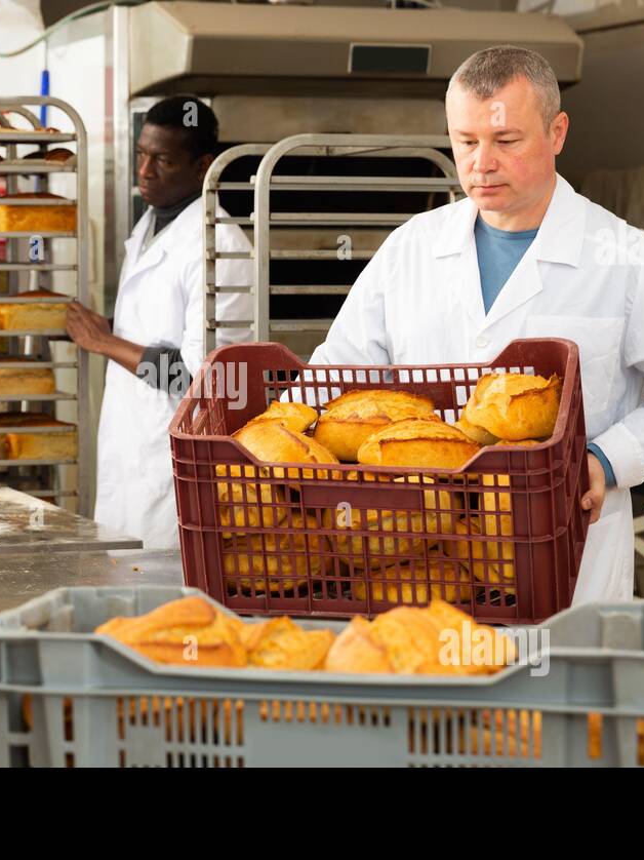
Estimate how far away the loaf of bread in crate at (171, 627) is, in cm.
131.3
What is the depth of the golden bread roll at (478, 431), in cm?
188.5
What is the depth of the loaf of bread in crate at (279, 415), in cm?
196.4
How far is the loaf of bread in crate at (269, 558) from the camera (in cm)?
177.3
